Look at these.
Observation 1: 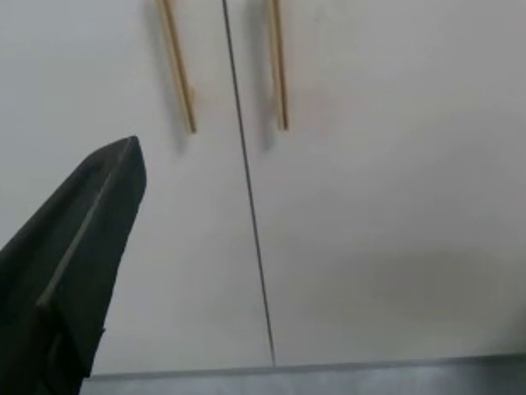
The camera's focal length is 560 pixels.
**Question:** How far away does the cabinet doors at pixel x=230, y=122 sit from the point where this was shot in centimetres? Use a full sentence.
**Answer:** The cabinet doors at pixel x=230, y=122 lies at roughly 50.1cm from the camera.

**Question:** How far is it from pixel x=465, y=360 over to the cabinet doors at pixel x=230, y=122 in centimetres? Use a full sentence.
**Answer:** distance from pixel x=465, y=360 to the cabinet doors at pixel x=230, y=122 is roughly 64.0cm

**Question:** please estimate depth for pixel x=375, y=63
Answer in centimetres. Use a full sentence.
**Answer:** Looking through the camera, pixel x=375, y=63 is about 45.9cm away.

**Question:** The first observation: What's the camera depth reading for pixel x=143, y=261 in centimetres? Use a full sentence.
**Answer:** In camera coordinates, pixel x=143, y=261 has a depth of 63.3cm.

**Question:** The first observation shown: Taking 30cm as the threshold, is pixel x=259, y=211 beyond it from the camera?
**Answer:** yes

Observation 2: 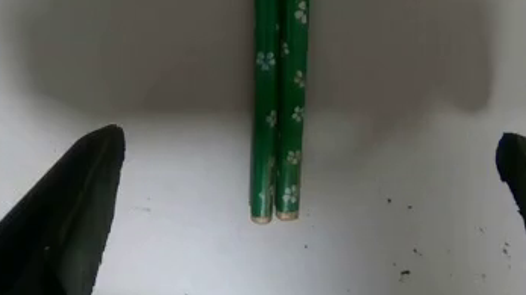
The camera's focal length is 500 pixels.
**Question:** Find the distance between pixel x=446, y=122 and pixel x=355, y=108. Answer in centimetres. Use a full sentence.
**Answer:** The distance from pixel x=446, y=122 to pixel x=355, y=108 is 2.8cm.

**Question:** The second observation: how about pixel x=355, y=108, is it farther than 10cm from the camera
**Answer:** yes

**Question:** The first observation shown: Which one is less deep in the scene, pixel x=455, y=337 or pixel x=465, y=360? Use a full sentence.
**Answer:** Comparing pixel x=455, y=337 with pixel x=465, y=360, the nearer to the camera is pixel x=455, y=337.

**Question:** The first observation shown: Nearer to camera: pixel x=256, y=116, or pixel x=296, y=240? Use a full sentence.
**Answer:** Comparing how far pixel x=256, y=116 and pixel x=296, y=240 are from the camera, the nearer is pixel x=256, y=116.

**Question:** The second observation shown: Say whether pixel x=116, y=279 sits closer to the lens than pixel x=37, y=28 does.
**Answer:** no

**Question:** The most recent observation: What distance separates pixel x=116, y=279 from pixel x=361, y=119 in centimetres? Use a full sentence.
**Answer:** Pixel x=116, y=279 and pixel x=361, y=119 sit about 9.2cm from each other.

